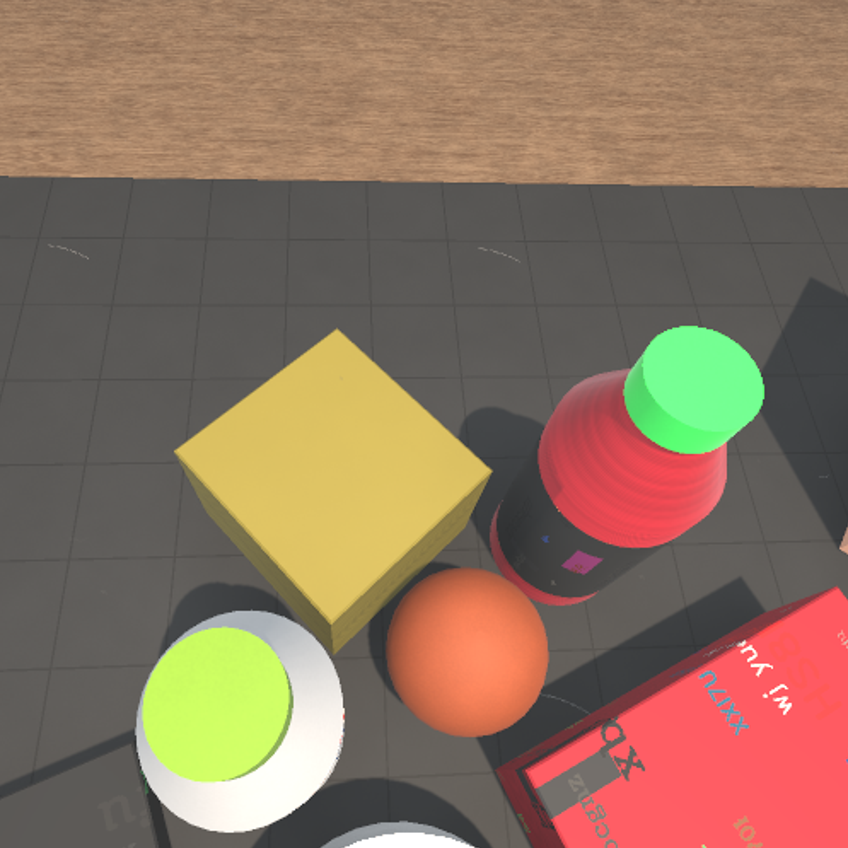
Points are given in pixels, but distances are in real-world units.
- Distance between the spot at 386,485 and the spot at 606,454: 2.9 inches
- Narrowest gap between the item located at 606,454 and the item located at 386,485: 0.4 inches
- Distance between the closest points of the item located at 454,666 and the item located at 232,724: 0.7 inches
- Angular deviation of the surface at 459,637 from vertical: 78 deg
